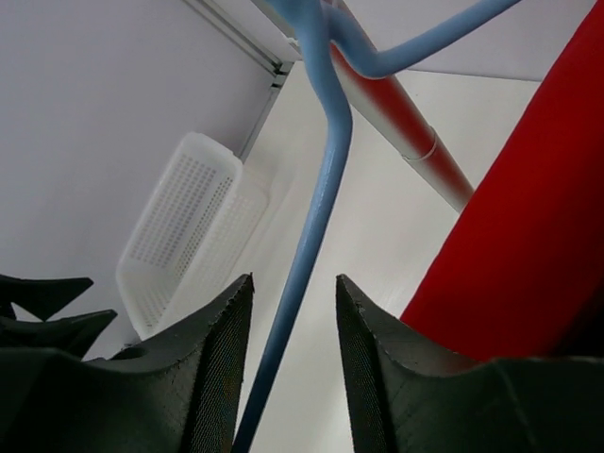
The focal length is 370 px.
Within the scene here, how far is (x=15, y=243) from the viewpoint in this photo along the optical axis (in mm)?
651

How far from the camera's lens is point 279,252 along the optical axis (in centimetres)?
61.9

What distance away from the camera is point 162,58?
683 millimetres

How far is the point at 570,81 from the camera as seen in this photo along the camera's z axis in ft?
0.484

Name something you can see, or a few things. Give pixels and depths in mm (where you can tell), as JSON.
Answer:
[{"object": "blue hanger", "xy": [339, 142]}, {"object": "red trousers", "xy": [528, 236], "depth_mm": 142}]

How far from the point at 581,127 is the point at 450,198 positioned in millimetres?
135

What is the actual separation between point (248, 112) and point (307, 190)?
32.0 cm

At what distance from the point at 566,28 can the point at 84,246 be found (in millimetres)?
807

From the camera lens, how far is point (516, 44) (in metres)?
0.386

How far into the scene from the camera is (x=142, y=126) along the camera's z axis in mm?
708

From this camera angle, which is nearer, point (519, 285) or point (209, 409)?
point (209, 409)

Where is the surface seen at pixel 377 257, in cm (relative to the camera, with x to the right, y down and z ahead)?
(10.1, 3.7, 49.8)

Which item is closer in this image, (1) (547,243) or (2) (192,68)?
(1) (547,243)

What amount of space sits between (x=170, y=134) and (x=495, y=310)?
2.386 feet

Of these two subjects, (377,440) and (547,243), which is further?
(547,243)

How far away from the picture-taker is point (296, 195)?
63.0 cm

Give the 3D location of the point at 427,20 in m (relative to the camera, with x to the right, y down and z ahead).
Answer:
(0.144, -0.239, 0.418)

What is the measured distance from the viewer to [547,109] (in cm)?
15.1
